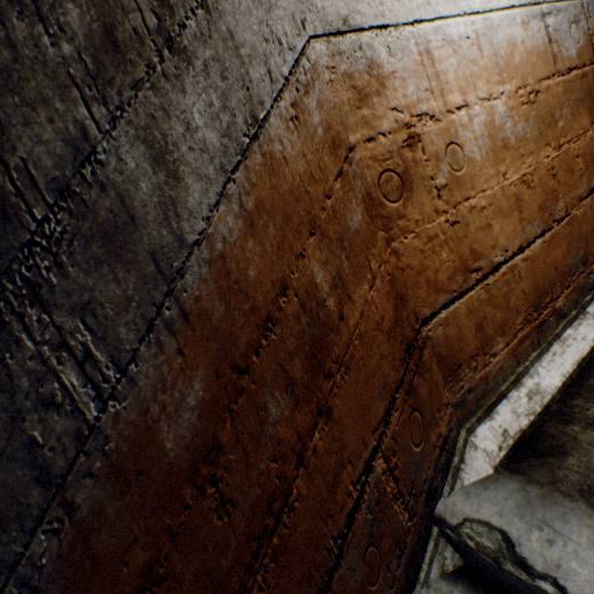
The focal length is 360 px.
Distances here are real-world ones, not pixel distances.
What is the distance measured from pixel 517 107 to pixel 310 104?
1.13 meters

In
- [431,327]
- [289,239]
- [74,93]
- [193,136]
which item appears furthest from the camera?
[431,327]

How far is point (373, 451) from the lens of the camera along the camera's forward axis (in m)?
1.15

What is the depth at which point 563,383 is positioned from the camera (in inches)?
60.5

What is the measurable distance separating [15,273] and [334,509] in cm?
101

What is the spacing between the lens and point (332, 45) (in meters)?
1.15

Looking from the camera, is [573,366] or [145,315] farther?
[573,366]

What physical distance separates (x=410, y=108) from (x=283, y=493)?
4.39 feet

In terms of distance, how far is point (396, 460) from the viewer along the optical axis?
1188mm

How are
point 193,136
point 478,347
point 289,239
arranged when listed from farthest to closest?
point 478,347 > point 289,239 > point 193,136

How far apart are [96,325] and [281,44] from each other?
0.92 metres

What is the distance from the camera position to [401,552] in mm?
1179

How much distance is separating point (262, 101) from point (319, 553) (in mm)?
1300

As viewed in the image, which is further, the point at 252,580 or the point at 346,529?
the point at 346,529

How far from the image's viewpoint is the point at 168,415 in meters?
0.87

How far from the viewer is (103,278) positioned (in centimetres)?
82

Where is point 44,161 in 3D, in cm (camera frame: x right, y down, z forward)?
(-52, -28, 79)

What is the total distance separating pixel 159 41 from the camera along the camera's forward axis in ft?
2.98

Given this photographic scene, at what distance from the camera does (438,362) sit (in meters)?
1.31

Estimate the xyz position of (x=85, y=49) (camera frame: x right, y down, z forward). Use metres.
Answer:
(-0.46, -0.54, 0.83)

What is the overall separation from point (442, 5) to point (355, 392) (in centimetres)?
151

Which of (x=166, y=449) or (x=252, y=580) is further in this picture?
(x=252, y=580)

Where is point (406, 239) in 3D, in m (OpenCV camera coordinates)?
(0.39, -0.20, 1.26)
